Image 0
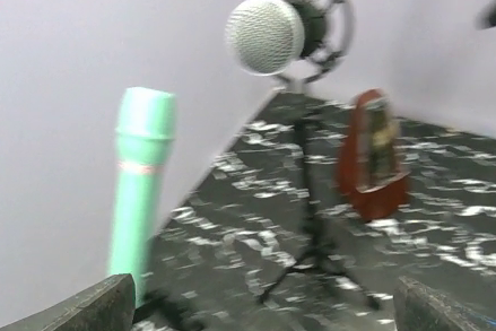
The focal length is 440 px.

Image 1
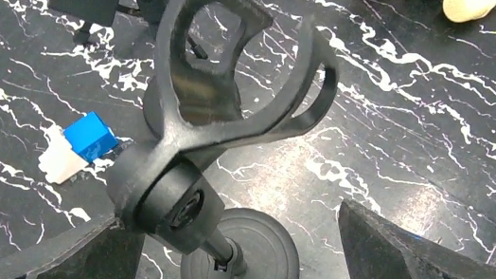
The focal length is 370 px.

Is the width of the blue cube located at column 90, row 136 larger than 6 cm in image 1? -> no
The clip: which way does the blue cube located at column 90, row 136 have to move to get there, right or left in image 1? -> right
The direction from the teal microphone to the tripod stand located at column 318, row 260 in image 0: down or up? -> down
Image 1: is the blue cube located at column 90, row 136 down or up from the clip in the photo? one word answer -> up
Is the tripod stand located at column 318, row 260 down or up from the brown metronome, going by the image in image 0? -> down
